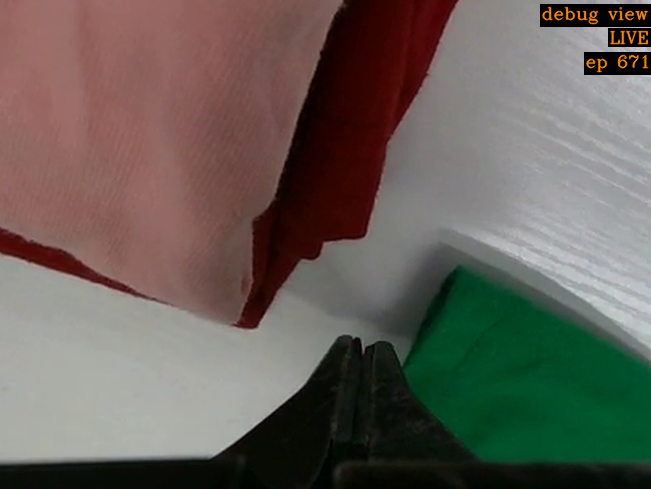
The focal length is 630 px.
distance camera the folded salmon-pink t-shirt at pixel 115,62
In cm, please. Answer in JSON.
{"value_cm": 7.1}
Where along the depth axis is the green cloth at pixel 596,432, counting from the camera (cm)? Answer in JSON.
{"value_cm": 16.0}
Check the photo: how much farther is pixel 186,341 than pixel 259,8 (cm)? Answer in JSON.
{"value_cm": 10.6}
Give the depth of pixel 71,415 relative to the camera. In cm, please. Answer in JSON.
{"value_cm": 18.7}
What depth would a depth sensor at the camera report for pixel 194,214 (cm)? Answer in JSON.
{"value_cm": 8.3}
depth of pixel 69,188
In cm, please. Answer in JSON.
{"value_cm": 8.9}
